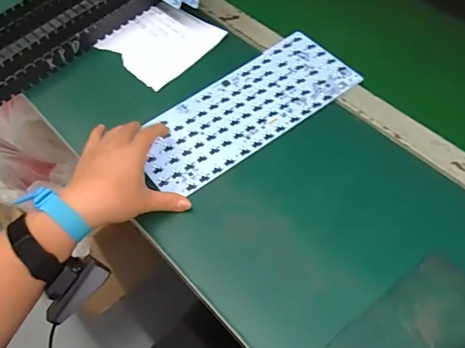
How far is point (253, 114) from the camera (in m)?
0.54
